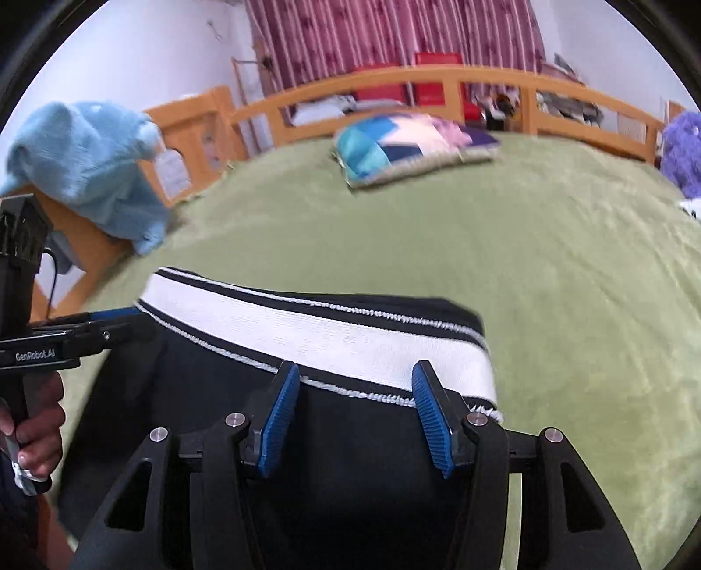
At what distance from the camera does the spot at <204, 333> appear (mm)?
Approximately 171 mm.
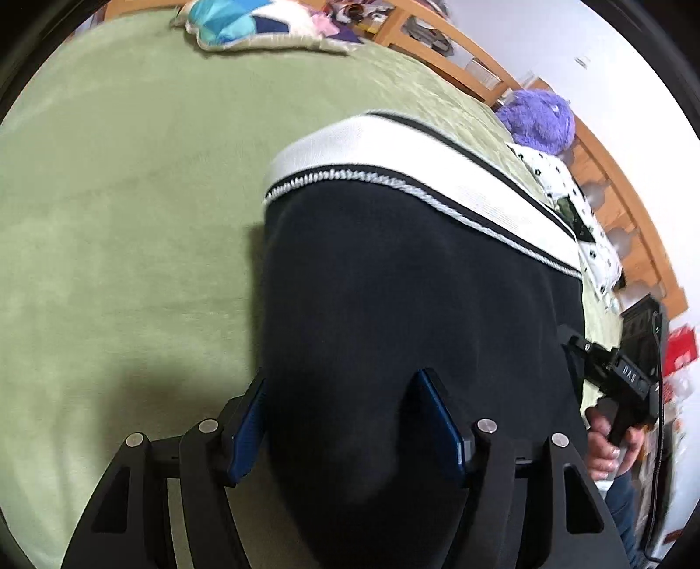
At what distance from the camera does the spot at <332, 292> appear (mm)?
Approximately 107 mm.
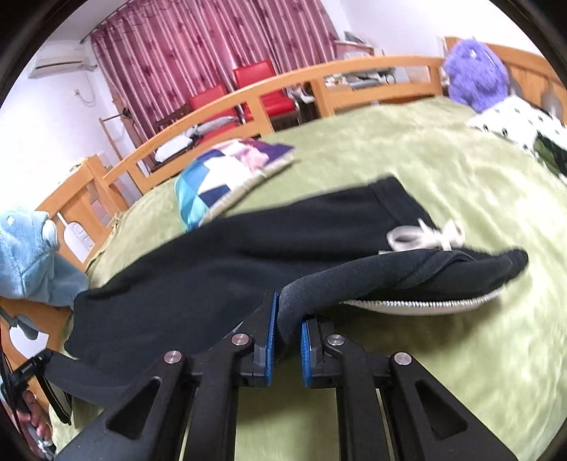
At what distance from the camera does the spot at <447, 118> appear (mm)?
Approximately 583 mm.
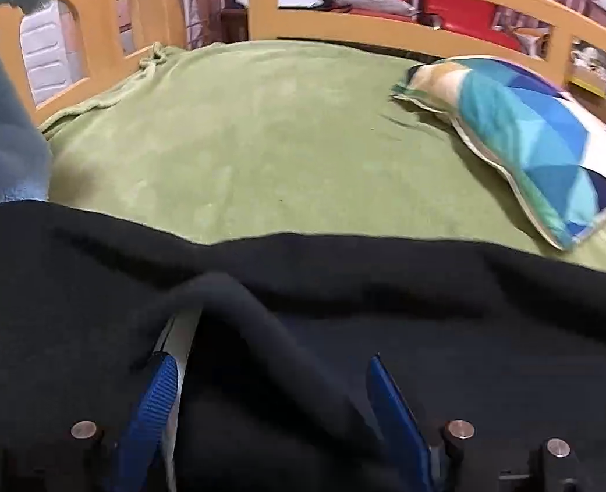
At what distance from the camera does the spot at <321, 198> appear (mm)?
Approximately 329 mm.
